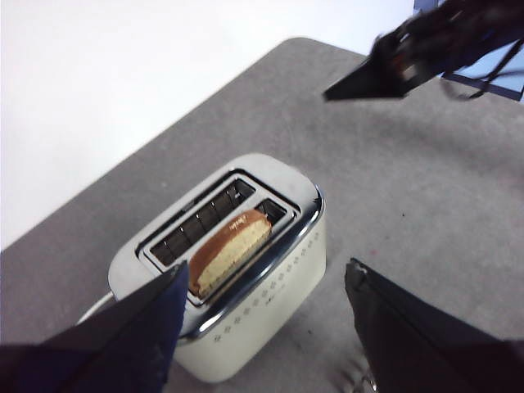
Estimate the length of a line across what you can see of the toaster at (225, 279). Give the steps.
Physical size ≈ 22.2 cm
Edges: (156, 217), (279, 328)
Size in pixels = √((279 - 156)² + (328 - 217)²) = 166 px
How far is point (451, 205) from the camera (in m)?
0.624
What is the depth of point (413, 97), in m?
0.809
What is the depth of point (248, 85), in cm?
92.0
